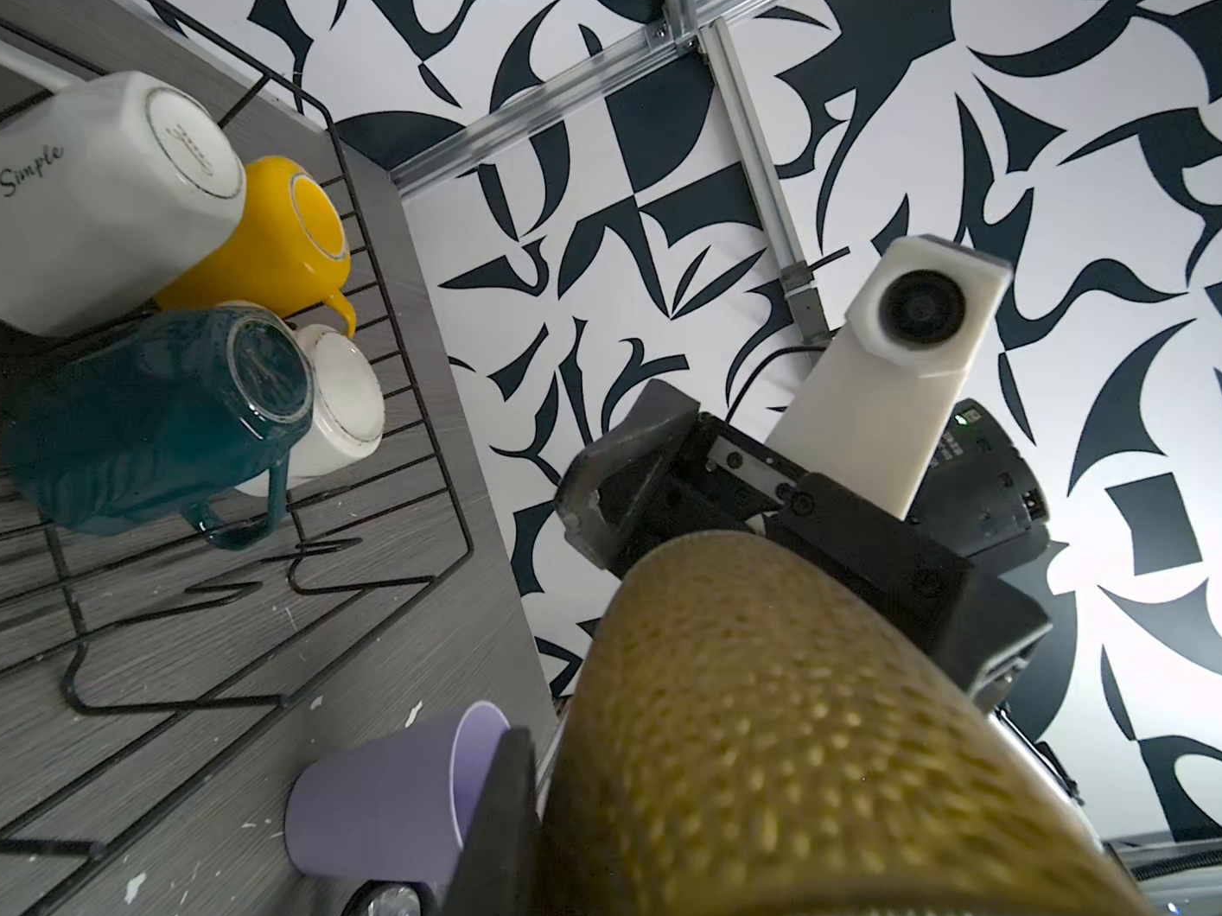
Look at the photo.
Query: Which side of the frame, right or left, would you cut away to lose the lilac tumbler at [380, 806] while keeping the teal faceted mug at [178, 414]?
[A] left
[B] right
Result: B
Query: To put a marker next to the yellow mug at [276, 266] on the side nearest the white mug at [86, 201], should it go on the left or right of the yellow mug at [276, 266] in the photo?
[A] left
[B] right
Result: A
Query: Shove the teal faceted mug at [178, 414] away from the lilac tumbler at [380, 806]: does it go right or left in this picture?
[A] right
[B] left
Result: B
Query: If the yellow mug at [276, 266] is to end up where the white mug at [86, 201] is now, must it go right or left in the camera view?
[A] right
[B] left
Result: B
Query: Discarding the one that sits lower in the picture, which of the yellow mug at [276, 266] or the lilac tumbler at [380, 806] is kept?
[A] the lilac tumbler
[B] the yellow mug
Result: B
